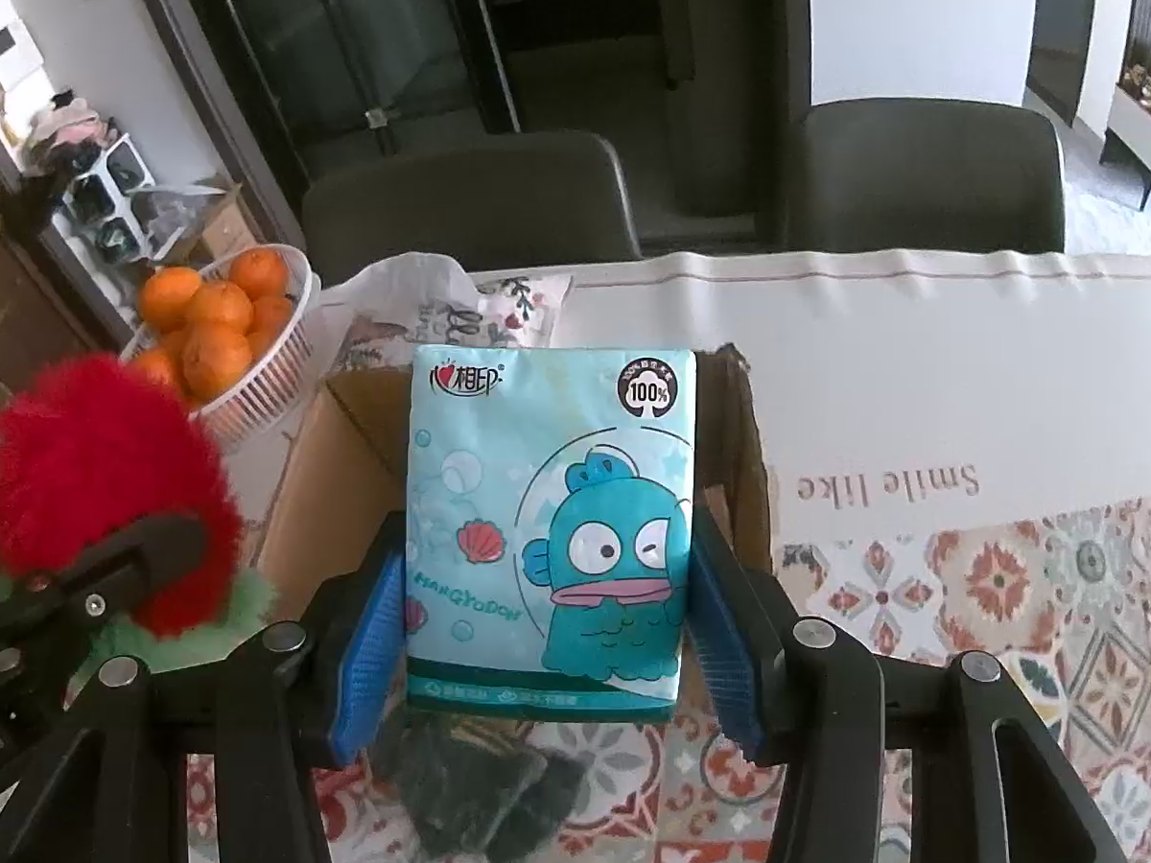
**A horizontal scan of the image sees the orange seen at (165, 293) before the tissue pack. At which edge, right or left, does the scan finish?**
Right.

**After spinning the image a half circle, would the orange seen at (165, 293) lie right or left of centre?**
Right.

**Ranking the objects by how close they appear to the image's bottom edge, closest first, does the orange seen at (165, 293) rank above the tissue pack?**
No.

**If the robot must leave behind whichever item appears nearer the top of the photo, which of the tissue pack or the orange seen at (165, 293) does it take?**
The tissue pack.

